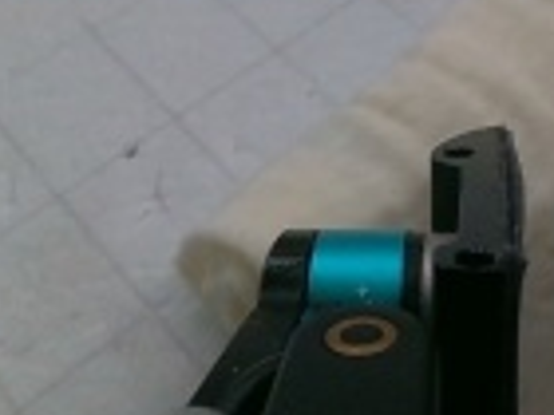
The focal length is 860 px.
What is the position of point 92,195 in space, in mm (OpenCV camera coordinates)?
(-25, -2, 131)

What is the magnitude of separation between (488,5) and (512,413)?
7.2 cm

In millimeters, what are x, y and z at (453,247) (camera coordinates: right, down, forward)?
(16, 4, 76)

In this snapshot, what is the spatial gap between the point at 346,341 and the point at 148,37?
8.8 cm

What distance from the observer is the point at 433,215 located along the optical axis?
96 mm

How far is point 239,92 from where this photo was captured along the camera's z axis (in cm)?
13.7

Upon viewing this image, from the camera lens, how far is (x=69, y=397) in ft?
0.38

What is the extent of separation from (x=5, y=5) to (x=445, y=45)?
75mm

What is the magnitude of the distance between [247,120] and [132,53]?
0.078ft

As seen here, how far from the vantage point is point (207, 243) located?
0.392ft

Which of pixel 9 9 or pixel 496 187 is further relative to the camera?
pixel 9 9

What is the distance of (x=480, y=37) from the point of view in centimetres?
12.2

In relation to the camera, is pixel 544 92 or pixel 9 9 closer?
pixel 544 92

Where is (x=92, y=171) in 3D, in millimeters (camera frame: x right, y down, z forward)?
(-26, -5, 133)

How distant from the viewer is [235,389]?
0.07 meters

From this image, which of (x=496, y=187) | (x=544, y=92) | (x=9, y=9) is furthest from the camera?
(x=9, y=9)

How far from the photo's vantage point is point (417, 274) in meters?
0.08

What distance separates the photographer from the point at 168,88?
0.458 feet

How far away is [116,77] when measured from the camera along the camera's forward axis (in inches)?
5.60

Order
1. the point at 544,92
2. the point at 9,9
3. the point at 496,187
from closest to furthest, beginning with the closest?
1. the point at 496,187
2. the point at 544,92
3. the point at 9,9

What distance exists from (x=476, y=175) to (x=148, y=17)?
78mm
